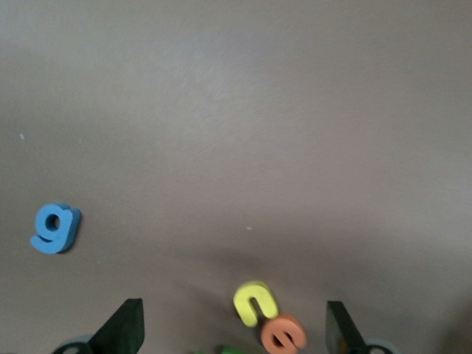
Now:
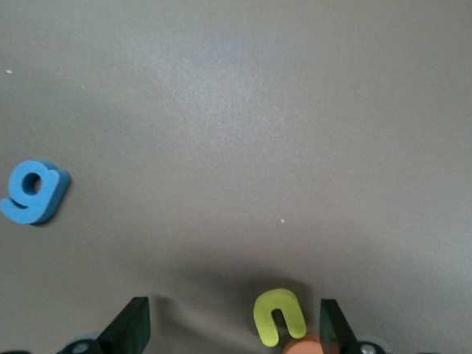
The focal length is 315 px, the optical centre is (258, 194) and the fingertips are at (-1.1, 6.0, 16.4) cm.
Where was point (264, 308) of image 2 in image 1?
[242, 297]
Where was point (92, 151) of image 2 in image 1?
[94, 190]
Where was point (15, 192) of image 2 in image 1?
[41, 230]
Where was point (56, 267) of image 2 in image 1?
[80, 283]
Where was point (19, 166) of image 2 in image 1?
[41, 209]
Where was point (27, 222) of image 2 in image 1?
[53, 252]
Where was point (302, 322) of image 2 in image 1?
[273, 305]
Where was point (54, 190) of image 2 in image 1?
[70, 225]
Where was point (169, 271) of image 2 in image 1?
[165, 277]
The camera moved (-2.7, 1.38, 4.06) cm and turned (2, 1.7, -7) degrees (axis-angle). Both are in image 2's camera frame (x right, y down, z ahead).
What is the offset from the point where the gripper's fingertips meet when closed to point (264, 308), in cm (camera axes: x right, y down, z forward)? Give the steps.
In image 1: (242, 297)
Lens distortion: small
Without the rotation = (242, 297) rotated by (-2, -1.7, 7) degrees = (219, 306)
Disparity in x = 219 - 264 = -45 px
Pixels from centre = 219 - 258 = -39 px
Depth = (focal length * move right - pixels from centre * move ahead) / disparity = (315 * (-2.7) - (-39) * 4.06) / (-45) = (-850.5 - (-158.34)) / (-45) = -692.16 / (-45) = 15.4 cm
Right of the camera = (x - centre x) * depth / focal length = (264 - 258) * 15.4 / 315 = 0.3 cm
Down from the camera = (y - centre y) * depth / focal length = (308 - 194) * 15.4 / 315 = 5.6 cm
From the fingertips = (right, down, depth) - fingertips = (0.3, 5.6, 15.4) - (-1.1, 6.0, 16.4) = (1.4, -0.4, -1.0) cm
Between the fingers? yes
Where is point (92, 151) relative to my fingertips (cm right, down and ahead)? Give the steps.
In image 1: (94, 190)
Lens distortion: small
Without the rotation = (94, 190) rotated by (-2, -1.7, 7) degrees = (83, 180)
Disparity in y = 180 - 151 = 29 px
Pixels from centre = 180 - 194 = -14 px
Depth = (focal length * move down - pixels from centre * move ahead) / disparity = (315 * 1.38 - (-14) * 4.06) / 29 = (434.7 - (-56.84)) / 29 = 491.54 / 29 = 16.9 cm
Right of the camera ~ -9.0 cm
Down from the camera ~ -2.4 cm
From the fingertips = (right, down, depth) - fingertips = (-9.0, -2.4, 16.9) - (-1.1, 6.0, 16.4) = (-7.9, -8.4, 0.5) cm
Between the fingers? no
